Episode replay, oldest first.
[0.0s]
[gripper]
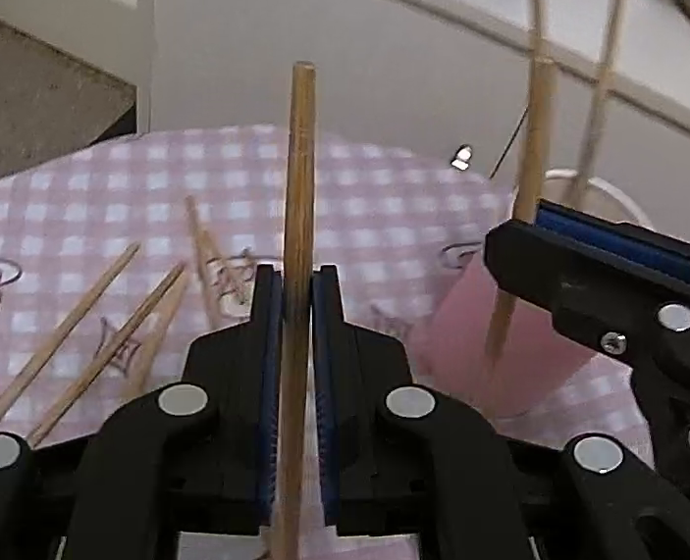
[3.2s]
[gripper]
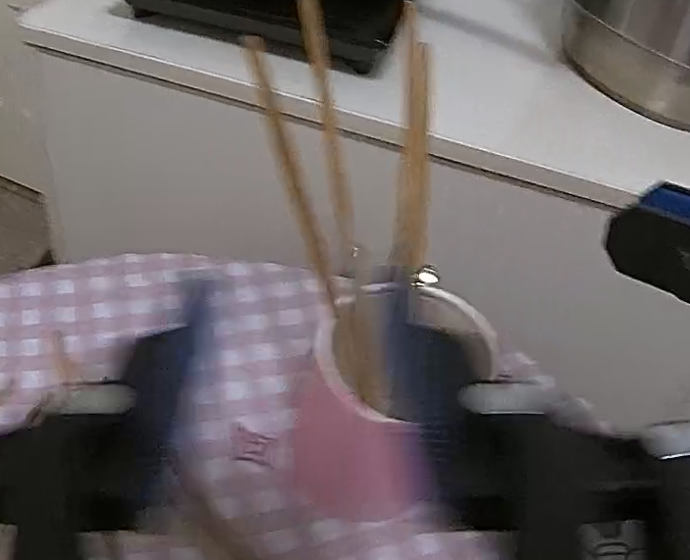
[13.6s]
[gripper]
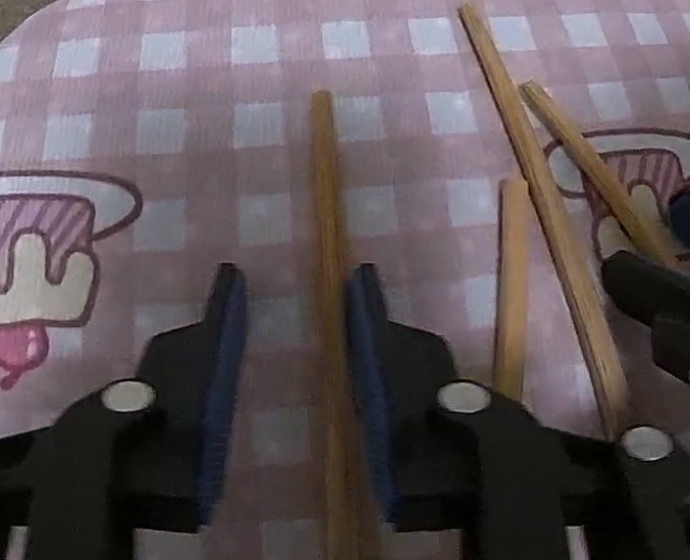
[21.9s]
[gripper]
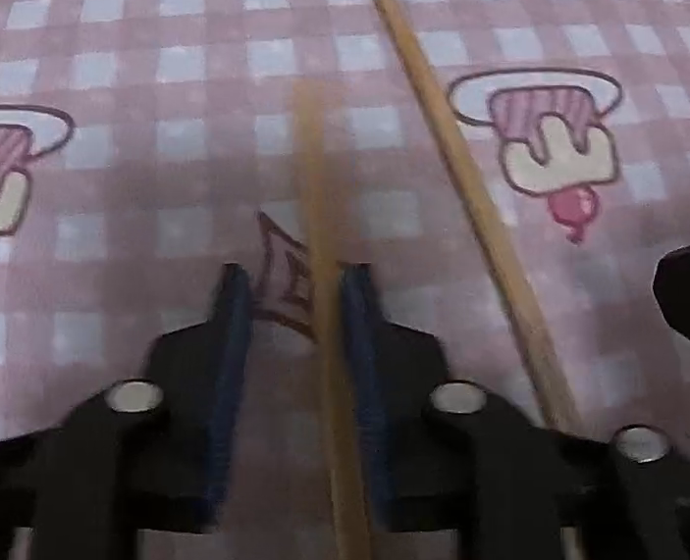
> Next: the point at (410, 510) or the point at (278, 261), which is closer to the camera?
The point at (410, 510).
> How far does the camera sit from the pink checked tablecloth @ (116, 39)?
14.8 cm.
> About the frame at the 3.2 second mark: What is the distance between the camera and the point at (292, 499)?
31.3 cm.
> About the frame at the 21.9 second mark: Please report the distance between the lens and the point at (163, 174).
13.7 cm.
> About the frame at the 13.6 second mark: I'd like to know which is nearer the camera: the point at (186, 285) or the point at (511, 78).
The point at (186, 285).
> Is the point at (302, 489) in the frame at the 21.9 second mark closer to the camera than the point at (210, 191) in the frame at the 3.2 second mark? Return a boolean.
True
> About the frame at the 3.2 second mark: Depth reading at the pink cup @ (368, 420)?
23.4 cm.
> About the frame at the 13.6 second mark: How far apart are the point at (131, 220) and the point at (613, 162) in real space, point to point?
12.1 cm.
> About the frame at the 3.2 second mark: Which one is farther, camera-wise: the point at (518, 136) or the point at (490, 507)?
The point at (518, 136).
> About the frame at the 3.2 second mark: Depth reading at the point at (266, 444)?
33.3 cm.
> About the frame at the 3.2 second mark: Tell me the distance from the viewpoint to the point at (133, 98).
50.4 cm.
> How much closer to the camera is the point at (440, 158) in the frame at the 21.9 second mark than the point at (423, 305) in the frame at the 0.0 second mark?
19.9 cm.
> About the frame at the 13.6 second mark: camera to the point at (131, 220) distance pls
13.2 cm.
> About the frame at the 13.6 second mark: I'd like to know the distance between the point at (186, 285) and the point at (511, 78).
9.8 cm.
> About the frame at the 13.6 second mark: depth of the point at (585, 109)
15.1 cm.
